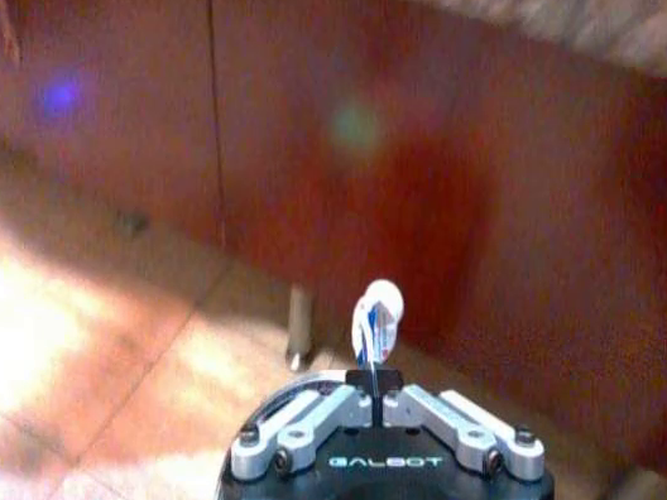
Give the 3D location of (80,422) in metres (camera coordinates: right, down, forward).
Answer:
(-0.428, 0.219, 0.715)

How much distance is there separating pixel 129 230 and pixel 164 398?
37.8 centimetres

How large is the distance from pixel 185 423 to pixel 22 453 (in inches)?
9.61

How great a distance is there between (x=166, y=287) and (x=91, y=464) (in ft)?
1.002

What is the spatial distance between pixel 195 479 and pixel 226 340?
0.710 ft

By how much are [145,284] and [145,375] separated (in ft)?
0.600

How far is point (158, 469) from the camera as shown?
683 mm

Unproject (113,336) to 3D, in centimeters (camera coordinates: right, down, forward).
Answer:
(-42.8, 12.6, 82.0)

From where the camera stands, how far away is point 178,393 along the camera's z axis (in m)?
0.765

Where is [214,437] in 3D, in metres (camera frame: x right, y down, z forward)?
(-0.206, 0.244, 0.725)

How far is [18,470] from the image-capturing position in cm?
66.4

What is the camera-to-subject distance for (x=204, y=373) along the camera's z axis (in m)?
0.796

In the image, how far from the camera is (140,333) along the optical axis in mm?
832

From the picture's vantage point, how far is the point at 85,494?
2.132ft

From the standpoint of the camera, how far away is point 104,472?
67.1 cm

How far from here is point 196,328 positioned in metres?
0.851

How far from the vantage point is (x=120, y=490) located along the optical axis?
0.658 metres
